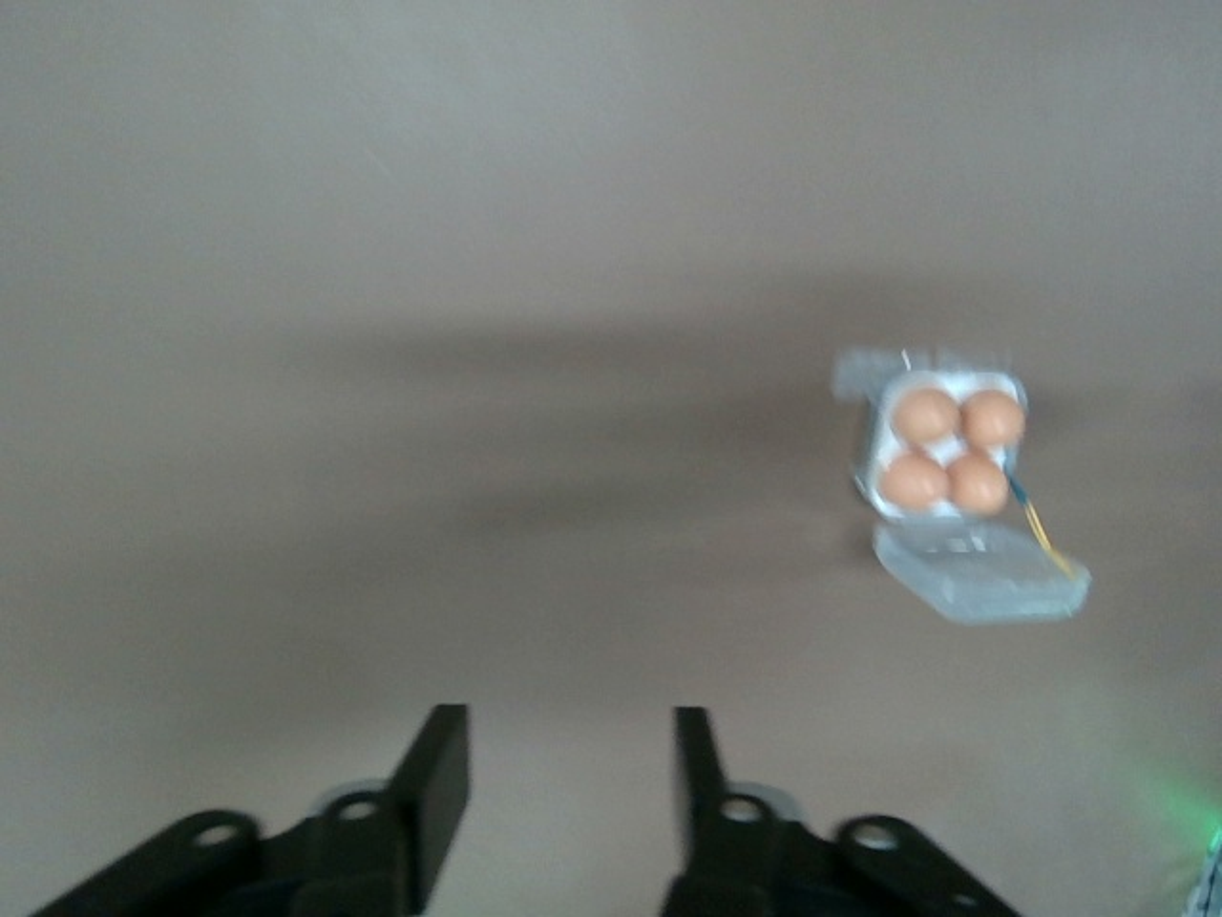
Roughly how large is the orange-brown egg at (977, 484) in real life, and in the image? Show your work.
True span: about 4.1 cm
Endpoints: (977, 451), (977, 512)
Span in the image = 512 - 451 = 61 px
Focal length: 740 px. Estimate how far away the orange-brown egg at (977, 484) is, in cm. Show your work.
Distance from the camera = focal length * true span / span in the image = 740 * 4.1 / 61 = 49.7 cm
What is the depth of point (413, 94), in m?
0.402
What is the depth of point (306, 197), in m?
0.410
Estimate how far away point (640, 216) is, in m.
0.446
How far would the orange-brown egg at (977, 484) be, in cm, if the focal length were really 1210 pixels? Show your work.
Distance from the camera = focal length * true span / span in the image = 1210 * 4.1 / 61 = 81.3 cm
